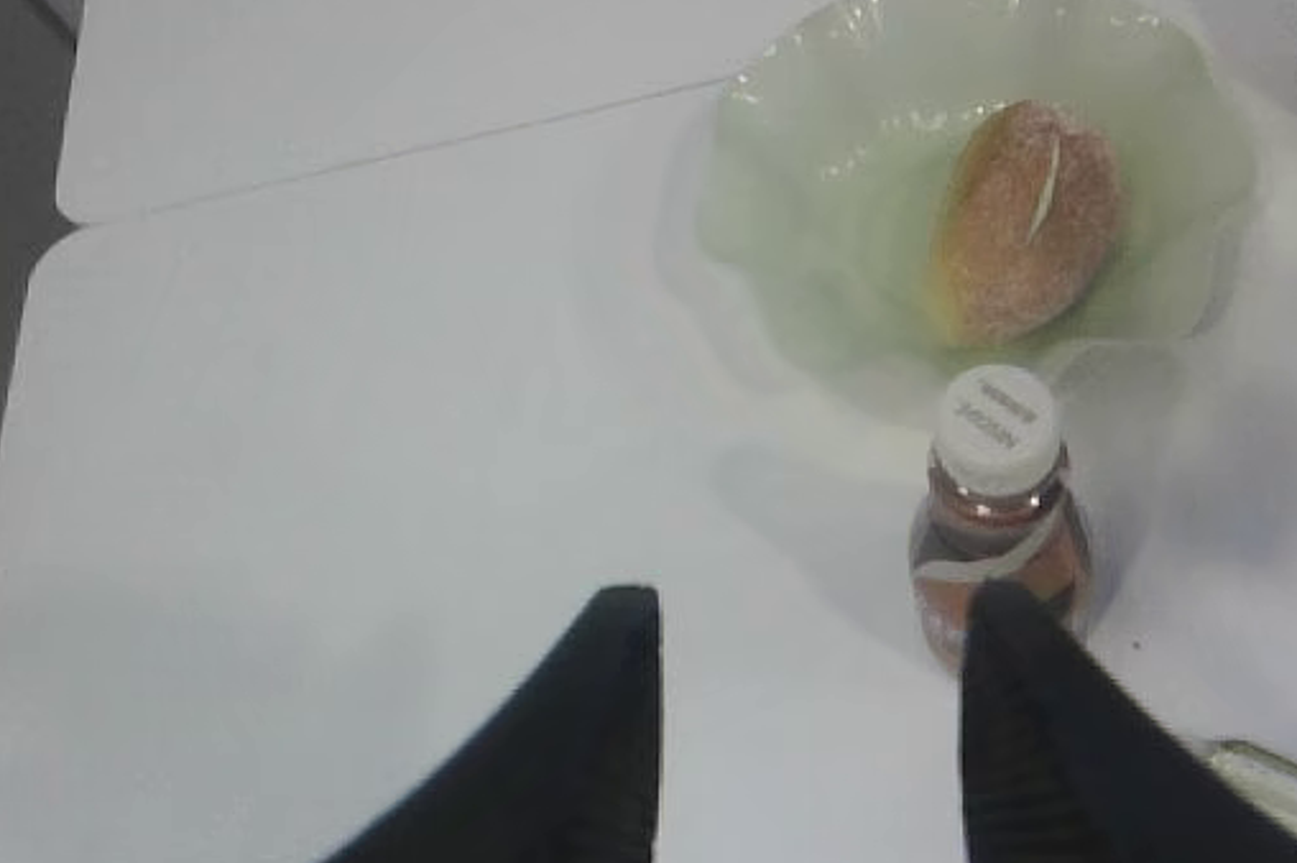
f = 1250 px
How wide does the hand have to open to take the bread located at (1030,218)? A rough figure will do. 66 mm, roughly.
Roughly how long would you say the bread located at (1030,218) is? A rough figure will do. Roughly 96 mm at its longest.
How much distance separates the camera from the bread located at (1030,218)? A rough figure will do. The bread located at (1030,218) sits about 470 mm away.
